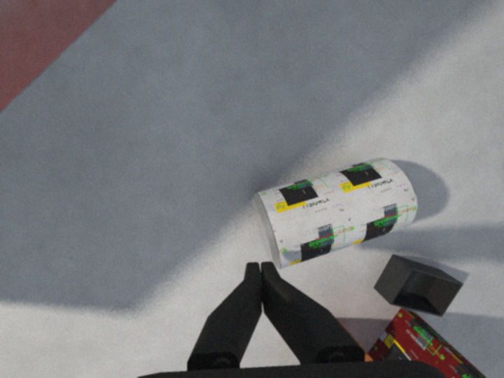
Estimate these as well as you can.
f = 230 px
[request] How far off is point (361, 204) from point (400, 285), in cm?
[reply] 15
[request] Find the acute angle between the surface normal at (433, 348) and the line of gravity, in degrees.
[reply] 90
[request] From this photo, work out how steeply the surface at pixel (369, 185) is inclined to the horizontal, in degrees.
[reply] 45
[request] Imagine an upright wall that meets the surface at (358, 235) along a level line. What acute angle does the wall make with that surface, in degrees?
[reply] 70
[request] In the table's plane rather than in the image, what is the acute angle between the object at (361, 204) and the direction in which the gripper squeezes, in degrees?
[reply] 13
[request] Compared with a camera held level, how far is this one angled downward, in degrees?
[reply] 71
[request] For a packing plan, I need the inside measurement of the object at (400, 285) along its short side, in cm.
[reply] 4
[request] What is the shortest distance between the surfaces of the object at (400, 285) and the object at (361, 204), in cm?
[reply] 7
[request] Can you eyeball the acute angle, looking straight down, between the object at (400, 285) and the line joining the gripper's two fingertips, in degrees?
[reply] 23
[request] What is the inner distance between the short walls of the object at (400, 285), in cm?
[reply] 8
